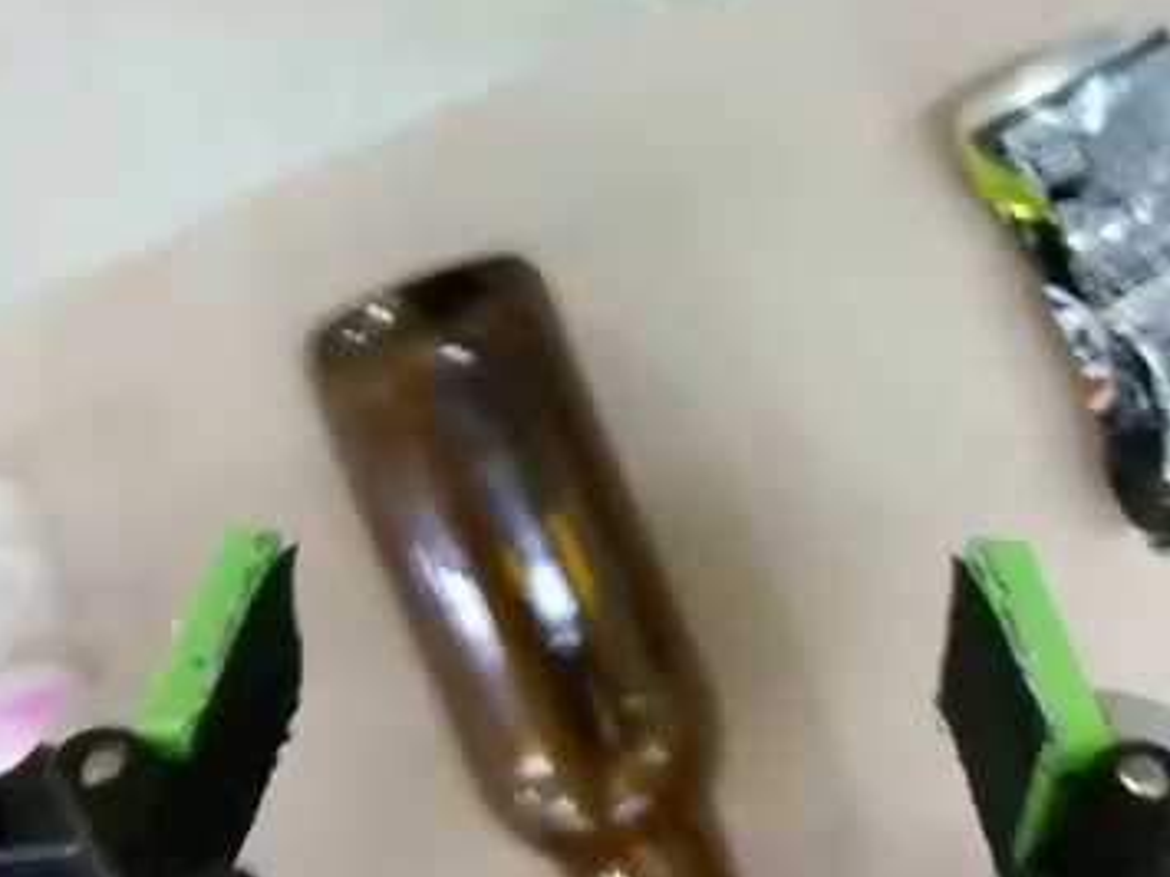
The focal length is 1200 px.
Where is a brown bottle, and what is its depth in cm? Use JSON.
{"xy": [486, 483], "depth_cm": 23.1}
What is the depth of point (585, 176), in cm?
28.5
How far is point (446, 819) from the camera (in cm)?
27.1
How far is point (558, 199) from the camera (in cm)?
28.5
